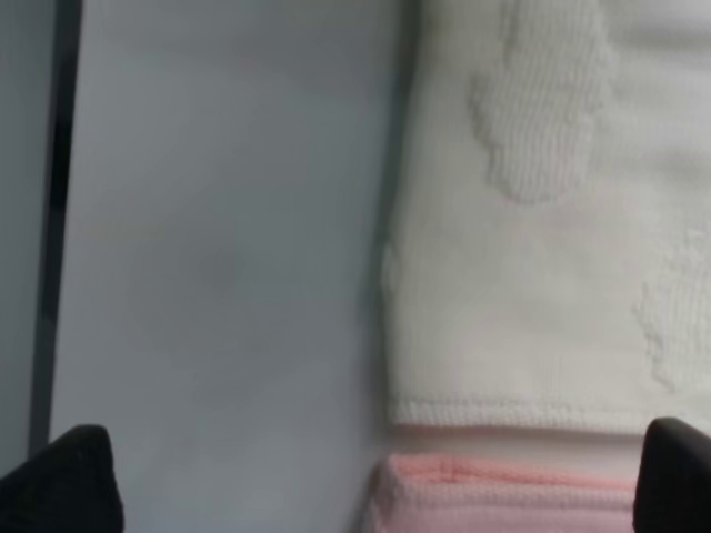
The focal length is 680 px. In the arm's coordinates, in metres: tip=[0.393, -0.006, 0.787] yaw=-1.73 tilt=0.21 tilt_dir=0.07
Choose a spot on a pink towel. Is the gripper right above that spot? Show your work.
Pink towel: pixel (426, 493)
Spot straight below the gripper: (370, 352)
Offset right in the image ≈ 0.014 m
Offset up in the image ≈ -0.029 m
Image right, in the arm's axes = (cos(yaw), sin(yaw)) = (cos(-1.73), sin(-1.73)) = (-0.159, -0.987)
Image up, in the arm's axes = (-sin(yaw), cos(yaw)) = (0.987, -0.159)
Move = offset right × image right + offset up × image up = 0.014 × (-0.159, -0.987) + (-0.029) × (0.987, -0.159) = (-0.031, -0.009) m
Goal = tip + move = (0.393, -0.006) + (-0.031, -0.009) = (0.362, -0.015) m
Distance to move = √((-0.031)² + (-0.009)²) = 0.032 m
Lined up (within 0.02 m)? 0.032 ≥ 0.02, so no
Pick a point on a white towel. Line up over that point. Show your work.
White towel: pixel (549, 261)
Spot straight below the gripper: (370, 352)
Offset right in the image ≈ 0.042 m
Offset up in the image ≈ 0.024 m
Image right, in the arm's axes = (cos(yaw), sin(yaw)) = (cos(-1.73), sin(-1.73)) = (-0.159, -0.987)
Image up, in the arm's axes = (-sin(yaw), cos(yaw)) = (0.987, -0.159)
Move = offset right × image right + offset up × image up = 0.042 × (-0.159, -0.987) + 0.024 × (0.987, -0.159) = (0.017, -0.045) m
Goal = tip + move = (0.393, -0.006) + (0.017, -0.045) = (0.410, -0.051) m
Distance to move = √(0.017² + (-0.045)²) = 0.048 m
Already lined up (within 0.02 m)? 0.048 ≥ 0.02, so no
